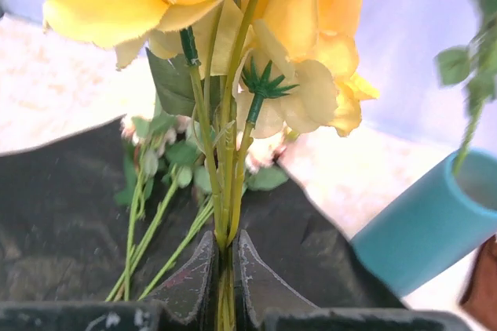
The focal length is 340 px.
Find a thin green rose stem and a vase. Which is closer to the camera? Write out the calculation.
Thin green rose stem: pixel (203, 216), depth ~ 47.1 cm
Vase: pixel (453, 209), depth ~ 28.6 cm
Compare the depths: 28.6 < 47.1
Closer to the camera: vase
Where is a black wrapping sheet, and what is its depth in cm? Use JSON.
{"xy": [16, 221], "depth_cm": 45.4}
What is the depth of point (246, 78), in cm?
11.5
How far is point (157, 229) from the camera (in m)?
0.466
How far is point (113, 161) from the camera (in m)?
0.517
